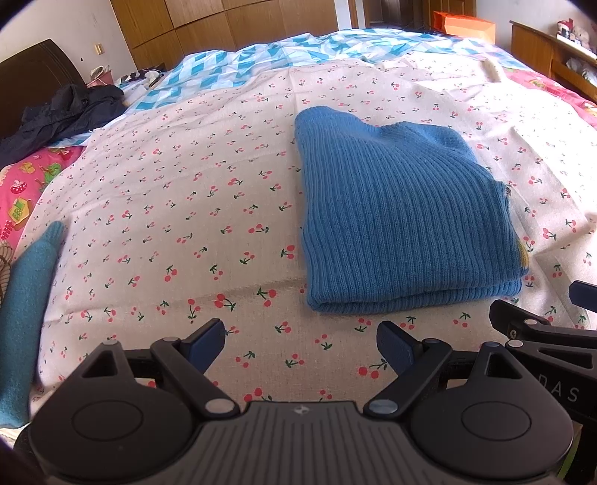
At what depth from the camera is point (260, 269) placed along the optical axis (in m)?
0.230

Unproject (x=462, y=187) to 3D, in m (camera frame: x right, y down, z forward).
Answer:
(0.124, -0.055, 0.183)

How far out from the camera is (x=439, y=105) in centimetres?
33.9

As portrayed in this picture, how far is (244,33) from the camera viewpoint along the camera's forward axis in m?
1.609

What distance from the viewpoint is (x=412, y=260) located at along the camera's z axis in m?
0.175

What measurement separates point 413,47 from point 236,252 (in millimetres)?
697

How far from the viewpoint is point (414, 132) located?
26.0 centimetres

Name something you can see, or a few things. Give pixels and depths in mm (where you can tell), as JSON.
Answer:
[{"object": "blue-white quilt", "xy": [283, 56], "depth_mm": 629}, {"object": "cherry-print sheet", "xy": [186, 208], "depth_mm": 303}, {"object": "blue ribbed knit sweater", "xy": [403, 216], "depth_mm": 182}, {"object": "teal garment", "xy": [26, 320]}]

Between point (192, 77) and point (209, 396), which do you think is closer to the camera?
point (209, 396)

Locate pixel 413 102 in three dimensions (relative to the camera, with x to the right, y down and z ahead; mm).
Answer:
(180, -249, 367)

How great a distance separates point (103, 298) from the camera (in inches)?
9.25

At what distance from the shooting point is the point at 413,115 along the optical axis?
34.8 centimetres

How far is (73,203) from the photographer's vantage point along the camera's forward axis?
1.215ft

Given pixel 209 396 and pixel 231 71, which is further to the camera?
pixel 231 71

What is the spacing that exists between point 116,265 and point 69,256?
0.395 feet

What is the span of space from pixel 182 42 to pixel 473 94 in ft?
7.350

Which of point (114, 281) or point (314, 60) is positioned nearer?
point (114, 281)

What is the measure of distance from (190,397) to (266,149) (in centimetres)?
33.2
